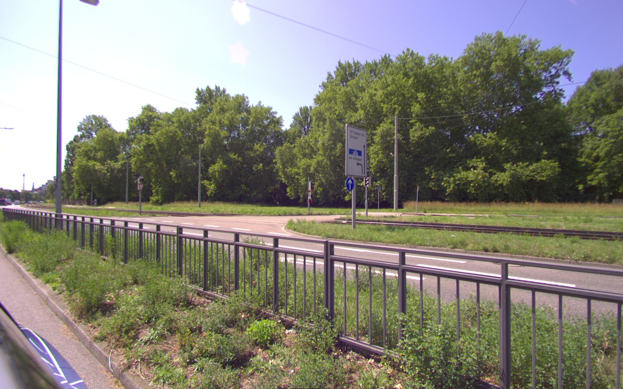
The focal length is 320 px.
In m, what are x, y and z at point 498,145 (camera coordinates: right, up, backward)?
(22.89, 5.58, -38.55)

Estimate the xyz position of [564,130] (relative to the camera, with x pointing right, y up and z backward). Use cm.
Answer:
(3101, 742, -3894)

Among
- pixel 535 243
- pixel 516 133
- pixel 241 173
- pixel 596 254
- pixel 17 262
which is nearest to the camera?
pixel 17 262

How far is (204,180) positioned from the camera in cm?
6656

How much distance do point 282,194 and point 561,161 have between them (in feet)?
155

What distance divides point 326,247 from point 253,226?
938 centimetres

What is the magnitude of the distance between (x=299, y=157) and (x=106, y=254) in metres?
51.5

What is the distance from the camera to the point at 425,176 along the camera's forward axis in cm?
4140

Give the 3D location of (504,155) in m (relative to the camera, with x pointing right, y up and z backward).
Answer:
(23.42, 4.36, -38.30)

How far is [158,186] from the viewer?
2623 inches

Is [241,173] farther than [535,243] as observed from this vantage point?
Yes

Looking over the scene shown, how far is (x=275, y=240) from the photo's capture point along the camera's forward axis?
13431mm

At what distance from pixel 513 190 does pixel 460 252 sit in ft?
110

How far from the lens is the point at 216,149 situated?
64.7m

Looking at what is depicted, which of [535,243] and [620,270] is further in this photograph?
[535,243]

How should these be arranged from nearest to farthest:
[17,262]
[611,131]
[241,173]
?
[17,262]
[611,131]
[241,173]

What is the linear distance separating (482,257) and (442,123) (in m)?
42.2

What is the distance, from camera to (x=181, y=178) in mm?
64756

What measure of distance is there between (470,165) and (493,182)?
3.36 metres

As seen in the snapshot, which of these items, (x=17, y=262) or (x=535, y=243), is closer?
(x=17, y=262)

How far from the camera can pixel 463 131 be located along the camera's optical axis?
1699 inches

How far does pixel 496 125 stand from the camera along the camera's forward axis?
4116cm

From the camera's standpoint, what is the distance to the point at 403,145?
42.5 meters
